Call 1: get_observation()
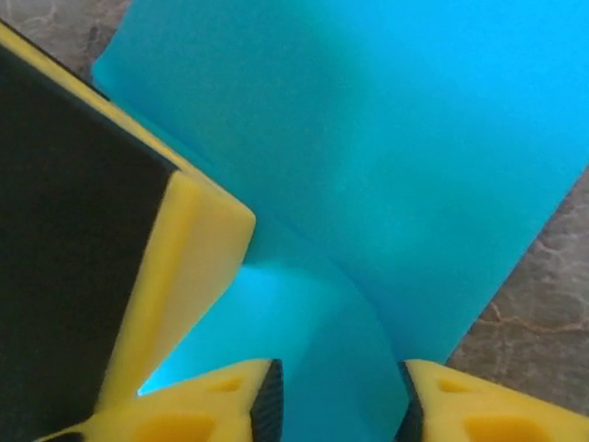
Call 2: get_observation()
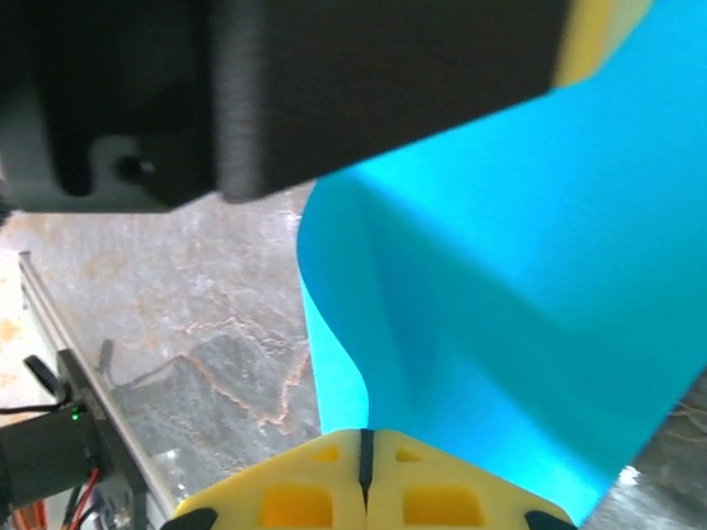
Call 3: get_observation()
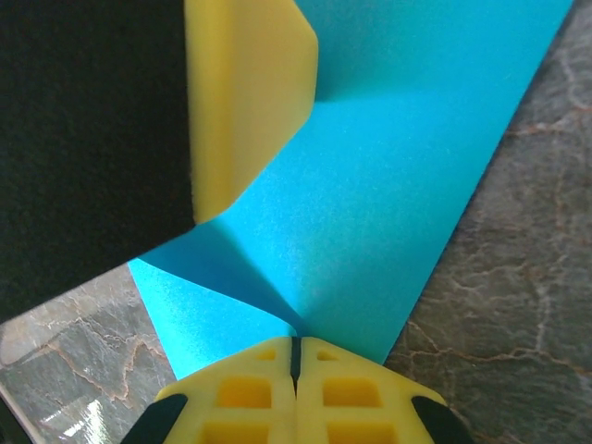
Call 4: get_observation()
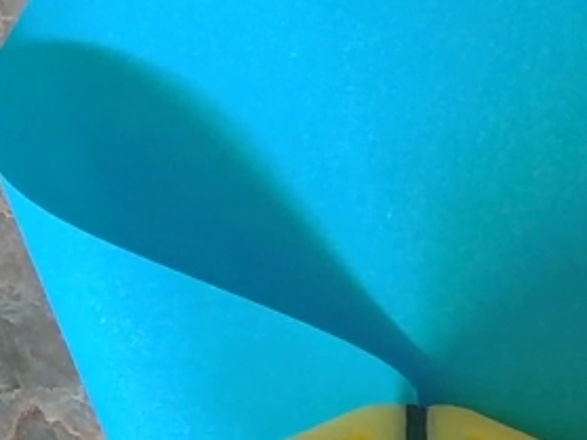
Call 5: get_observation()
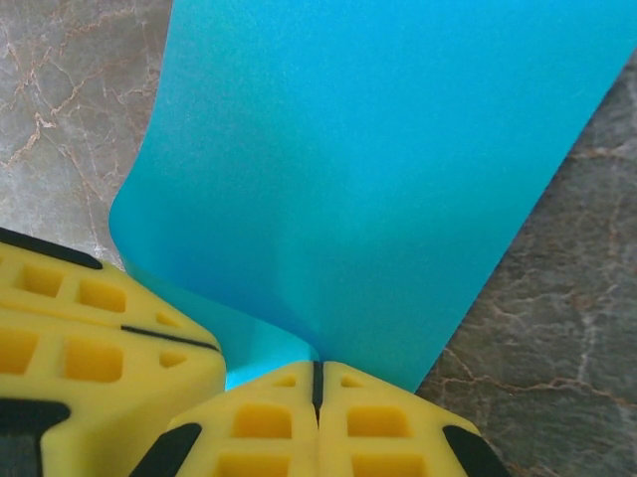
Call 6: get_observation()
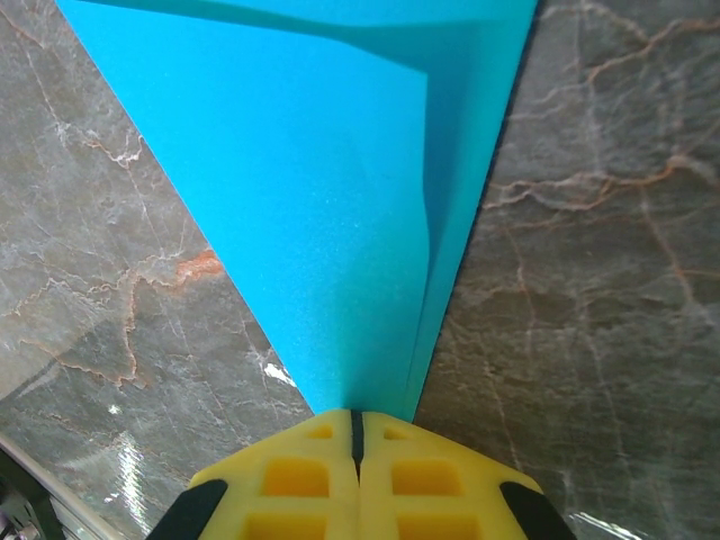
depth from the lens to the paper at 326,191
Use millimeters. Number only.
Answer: 71
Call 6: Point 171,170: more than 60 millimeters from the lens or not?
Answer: yes
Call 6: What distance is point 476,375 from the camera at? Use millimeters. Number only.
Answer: 74
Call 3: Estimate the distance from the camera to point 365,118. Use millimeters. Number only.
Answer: 70
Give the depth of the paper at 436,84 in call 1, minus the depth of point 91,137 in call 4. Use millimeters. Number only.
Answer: -36
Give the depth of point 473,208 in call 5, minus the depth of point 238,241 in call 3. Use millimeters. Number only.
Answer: -31
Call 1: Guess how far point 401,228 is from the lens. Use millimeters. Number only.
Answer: 91
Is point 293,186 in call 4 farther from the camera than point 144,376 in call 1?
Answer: yes
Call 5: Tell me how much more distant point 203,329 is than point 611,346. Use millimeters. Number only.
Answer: 29
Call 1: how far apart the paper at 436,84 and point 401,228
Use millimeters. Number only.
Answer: 27
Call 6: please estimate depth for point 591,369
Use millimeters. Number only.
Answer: 63
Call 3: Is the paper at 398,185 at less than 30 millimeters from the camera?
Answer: no
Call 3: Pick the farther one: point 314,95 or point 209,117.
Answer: point 314,95
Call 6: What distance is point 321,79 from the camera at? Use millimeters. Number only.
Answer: 64
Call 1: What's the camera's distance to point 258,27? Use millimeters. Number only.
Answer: 98
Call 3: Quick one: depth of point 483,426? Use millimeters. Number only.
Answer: 71
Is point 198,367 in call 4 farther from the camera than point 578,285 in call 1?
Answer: yes
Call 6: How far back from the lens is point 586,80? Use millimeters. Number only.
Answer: 51
